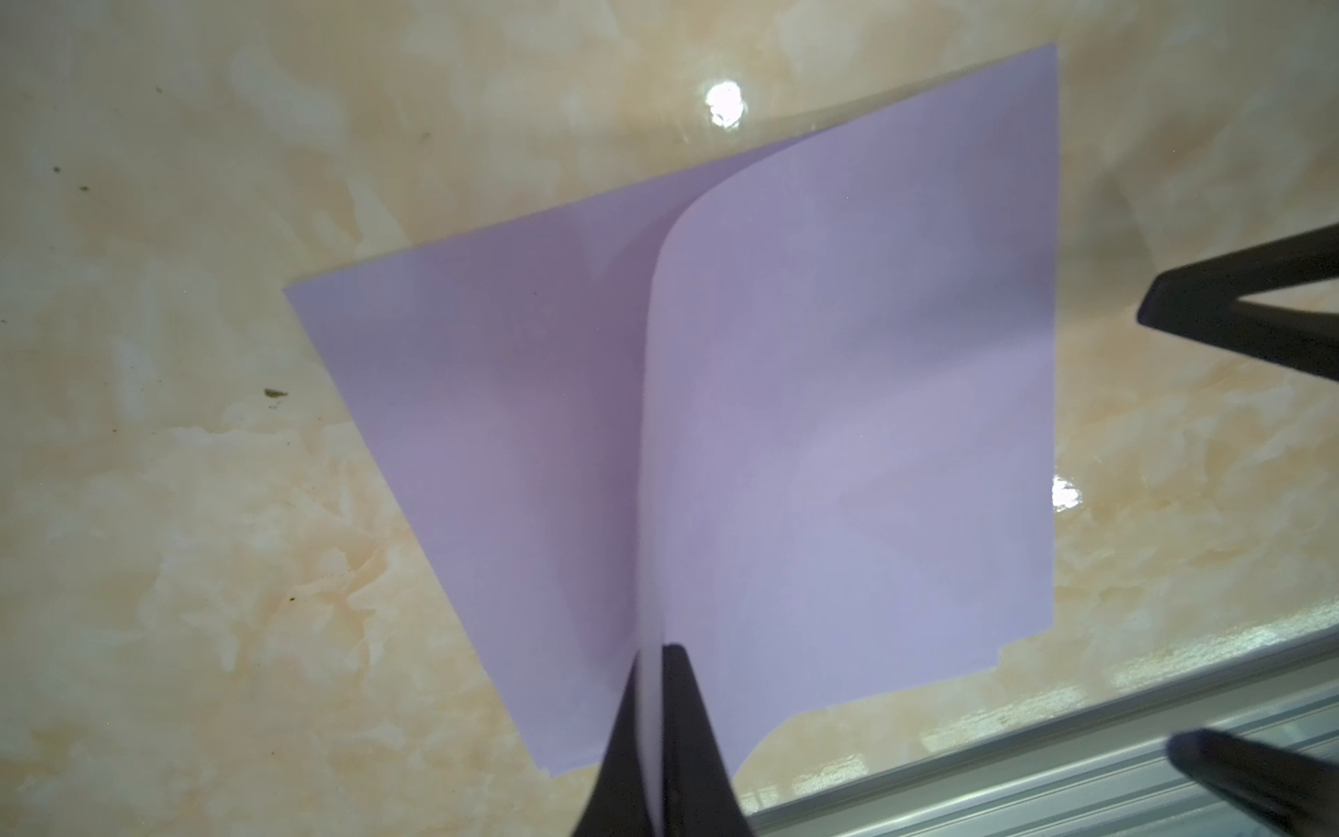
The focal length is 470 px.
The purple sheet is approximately 21.4 centimetres in width.
